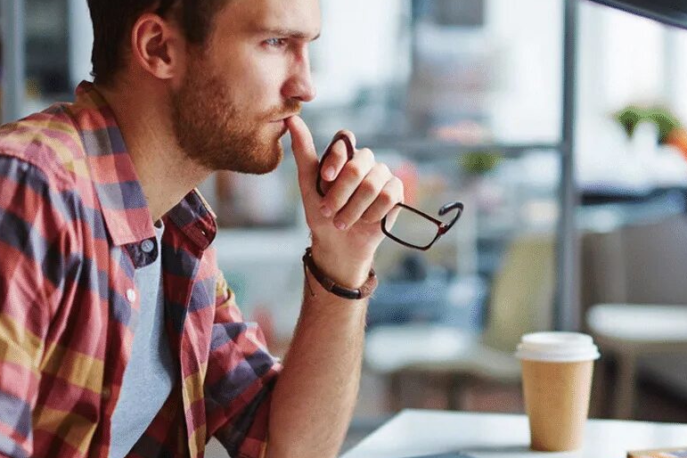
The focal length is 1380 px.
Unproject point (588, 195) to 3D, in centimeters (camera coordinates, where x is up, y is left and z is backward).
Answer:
(12, -86, -484)

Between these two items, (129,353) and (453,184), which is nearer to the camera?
(129,353)

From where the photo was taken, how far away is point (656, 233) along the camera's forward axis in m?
5.31

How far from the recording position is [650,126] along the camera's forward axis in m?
5.22

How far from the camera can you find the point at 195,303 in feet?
5.08

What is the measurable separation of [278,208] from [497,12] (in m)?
0.73

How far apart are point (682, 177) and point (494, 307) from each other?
5.44 feet

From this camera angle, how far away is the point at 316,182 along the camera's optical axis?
158 centimetres

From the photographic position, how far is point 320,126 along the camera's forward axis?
10.8 feet

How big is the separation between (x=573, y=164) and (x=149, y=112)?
158 centimetres

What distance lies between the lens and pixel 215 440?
5.58 ft

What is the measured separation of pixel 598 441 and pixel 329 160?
481 mm

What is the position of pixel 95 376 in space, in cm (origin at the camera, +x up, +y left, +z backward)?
(-14, 23, -131)

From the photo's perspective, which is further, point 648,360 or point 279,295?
point 648,360

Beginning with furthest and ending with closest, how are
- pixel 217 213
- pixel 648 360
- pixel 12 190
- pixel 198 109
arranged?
pixel 648 360 > pixel 217 213 > pixel 198 109 > pixel 12 190

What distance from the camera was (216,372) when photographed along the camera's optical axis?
5.33 feet

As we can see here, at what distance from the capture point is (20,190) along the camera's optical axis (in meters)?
1.22

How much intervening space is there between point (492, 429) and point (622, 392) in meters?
2.51

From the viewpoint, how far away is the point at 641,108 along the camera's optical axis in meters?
5.24

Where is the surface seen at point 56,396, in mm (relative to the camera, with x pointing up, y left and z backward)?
(-154, 264, -1288)

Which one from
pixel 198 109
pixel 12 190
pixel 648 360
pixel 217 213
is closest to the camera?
pixel 12 190

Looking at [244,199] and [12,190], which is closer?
[12,190]

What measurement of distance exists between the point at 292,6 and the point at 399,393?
2.21 meters
